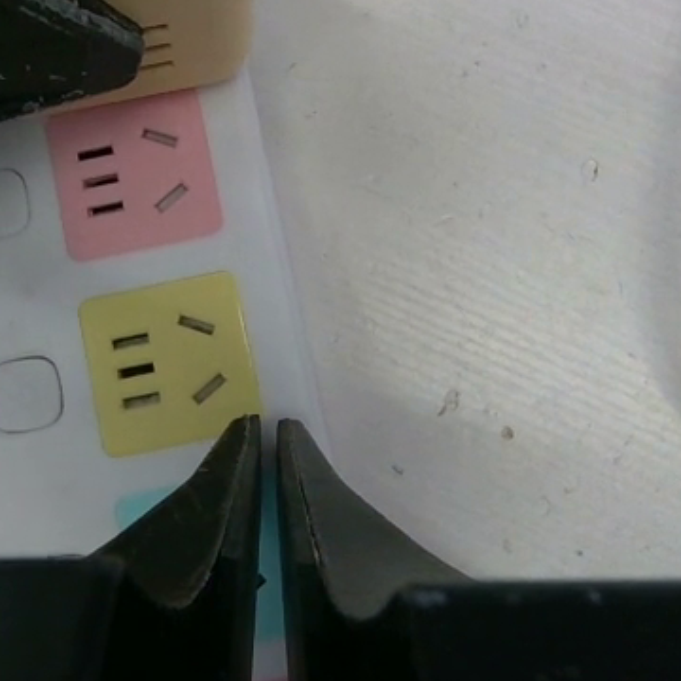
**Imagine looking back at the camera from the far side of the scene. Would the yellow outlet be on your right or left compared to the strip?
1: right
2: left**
2

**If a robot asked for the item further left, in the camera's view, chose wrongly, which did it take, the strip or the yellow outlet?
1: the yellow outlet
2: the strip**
1

